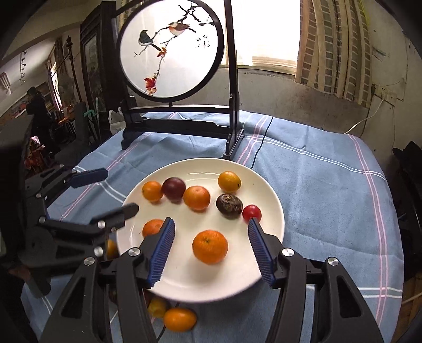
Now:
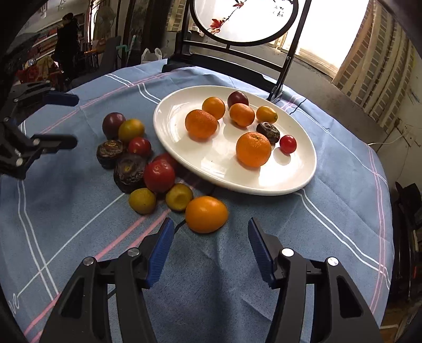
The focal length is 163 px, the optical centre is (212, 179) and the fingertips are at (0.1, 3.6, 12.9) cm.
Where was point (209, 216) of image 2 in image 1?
[179, 325]
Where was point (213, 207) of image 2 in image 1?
[182, 317]
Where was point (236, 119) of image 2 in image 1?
[192, 206]
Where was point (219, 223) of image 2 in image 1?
[189, 326]
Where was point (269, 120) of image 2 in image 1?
[229, 187]
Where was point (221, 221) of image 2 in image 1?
[190, 325]
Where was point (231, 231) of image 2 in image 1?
[203, 327]
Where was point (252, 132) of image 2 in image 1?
[205, 229]
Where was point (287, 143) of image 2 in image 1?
[250, 216]
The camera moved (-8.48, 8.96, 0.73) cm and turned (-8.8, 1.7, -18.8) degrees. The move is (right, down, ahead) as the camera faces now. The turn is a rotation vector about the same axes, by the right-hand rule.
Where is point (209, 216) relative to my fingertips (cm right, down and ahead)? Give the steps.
Same point in image 1: (179, 325)
Lens distortion: too large to triangulate
Estimated depth ≈ 13.6 cm
Right of the camera = (x - centre x) · depth / focal length = (209 - 212) · 13.6 / 163 = -0.3 cm
Down from the camera = (y - centre y) · depth / focal length = (216 - 179) · 13.6 / 163 = 3.1 cm
Offset = (right, down, depth) - fingertips = (-0.3, 3.1, 13.6) - (0.1, 3.6, 12.9) = (-0.4, -0.5, 0.7) cm
Is that point where the fingertips would close? maybe
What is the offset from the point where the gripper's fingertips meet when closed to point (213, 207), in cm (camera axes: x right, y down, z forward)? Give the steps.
Same point in image 1: (182, 317)
Lens distortion: too large to triangulate
Estimated depth ≈ 14.0 cm
Right of the camera = (x - centre x) · depth / focal length = (213 - 212) · 14.0 / 163 = 0.1 cm
Down from the camera = (y - centre y) · depth / focal length = (207 - 179) · 14.0 / 163 = 2.4 cm
Offset = (right, down, depth) - fingertips = (0.1, 2.4, 14.0) - (0.1, 3.6, 12.9) = (0.0, -1.2, 1.1) cm
Is that point where the fingertips would close? maybe
